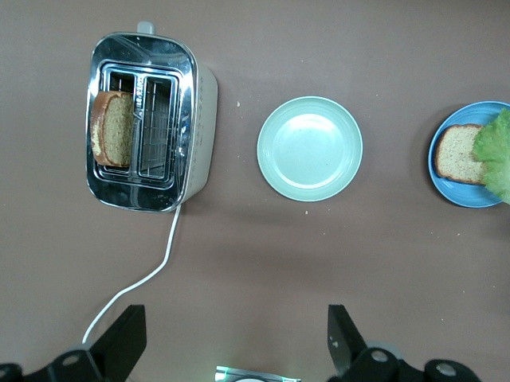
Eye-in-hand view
Need the farther of the toaster at (172, 87) and the blue plate at (480, 113) from the camera. Return JSON.
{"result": "blue plate"}
Of the green plate at (311, 142) and the slice at (112, 109), which has the smaller depth? Return JSON.
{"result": "slice"}
The slice at (112, 109), length end to end? [cm] Return JSON.
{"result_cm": 9.9}
The green plate at (311, 142): how wide? [cm] Return JSON.
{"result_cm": 19.7}
